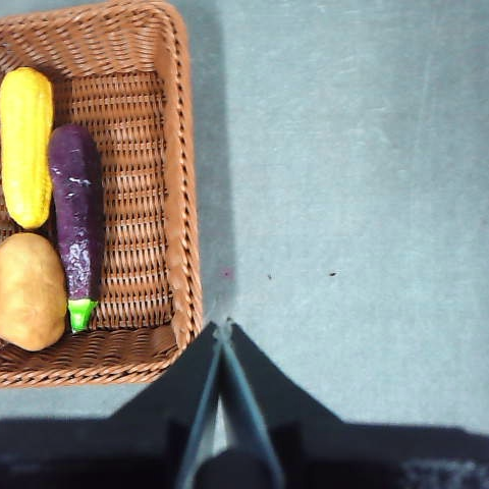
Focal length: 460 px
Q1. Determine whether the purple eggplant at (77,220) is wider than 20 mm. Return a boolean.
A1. True

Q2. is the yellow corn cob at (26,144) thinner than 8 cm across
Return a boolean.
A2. True

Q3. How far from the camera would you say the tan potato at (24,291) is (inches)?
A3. Roughly 13.5 in from the viewpoint.

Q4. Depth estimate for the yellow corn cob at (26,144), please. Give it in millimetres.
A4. Roughly 374 mm.

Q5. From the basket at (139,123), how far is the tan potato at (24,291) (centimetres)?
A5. approx 17.4 cm

